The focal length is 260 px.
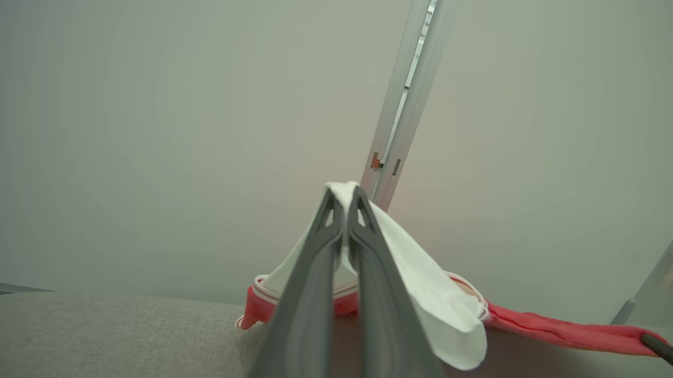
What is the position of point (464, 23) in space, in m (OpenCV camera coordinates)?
(0.226, -0.279, 0.443)

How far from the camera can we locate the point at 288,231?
52.4 cm

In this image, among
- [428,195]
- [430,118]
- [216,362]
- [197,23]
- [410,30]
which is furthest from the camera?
[428,195]

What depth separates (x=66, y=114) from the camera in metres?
0.402

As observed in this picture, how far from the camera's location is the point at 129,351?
0.596 feet

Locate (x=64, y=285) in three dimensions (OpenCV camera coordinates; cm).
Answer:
(-56.5, 21.9, 49.8)

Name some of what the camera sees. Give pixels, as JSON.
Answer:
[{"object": "garment", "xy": [421, 293]}]

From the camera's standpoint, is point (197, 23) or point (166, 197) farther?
point (166, 197)

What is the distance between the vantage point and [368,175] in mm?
509

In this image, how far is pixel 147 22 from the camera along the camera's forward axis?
1.245 ft

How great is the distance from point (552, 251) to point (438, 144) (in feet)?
1.470

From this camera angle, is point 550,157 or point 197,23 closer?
point 197,23

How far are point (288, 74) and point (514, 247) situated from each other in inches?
25.34

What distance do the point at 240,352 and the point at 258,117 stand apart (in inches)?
13.90

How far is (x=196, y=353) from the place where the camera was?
19.5cm

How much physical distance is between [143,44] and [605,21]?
853mm

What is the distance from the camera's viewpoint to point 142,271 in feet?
1.671

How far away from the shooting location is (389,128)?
48.5 cm
